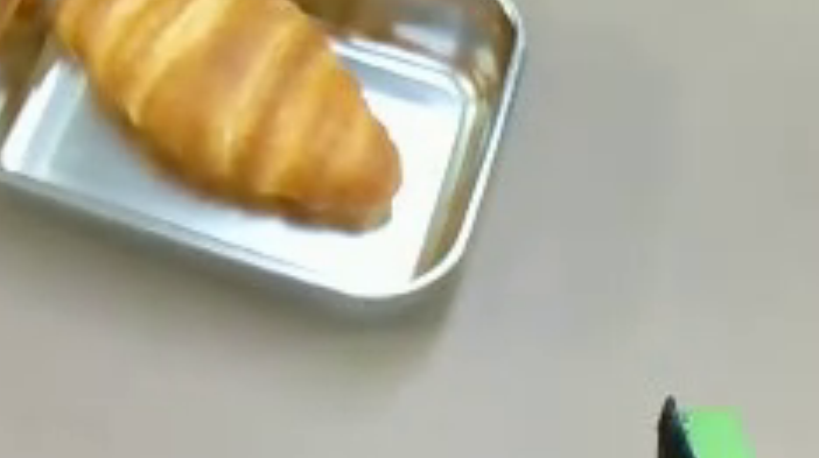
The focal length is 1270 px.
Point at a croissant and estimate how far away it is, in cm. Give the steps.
Position in the image: (215, 68)
Endpoints: (165, 165), (311, 19)
Size in pixels = √((311 - 165)² + (165 - 19)²) = 206 px
Real size ≈ 7.2 cm
Depth = focal length × real size / size in pixels = 1270 × 7.2 / 206 = 44.4 cm
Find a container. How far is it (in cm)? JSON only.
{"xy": [425, 33], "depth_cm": 47.1}
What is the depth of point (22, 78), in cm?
47.3
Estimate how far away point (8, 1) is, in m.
0.46
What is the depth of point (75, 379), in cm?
42.7
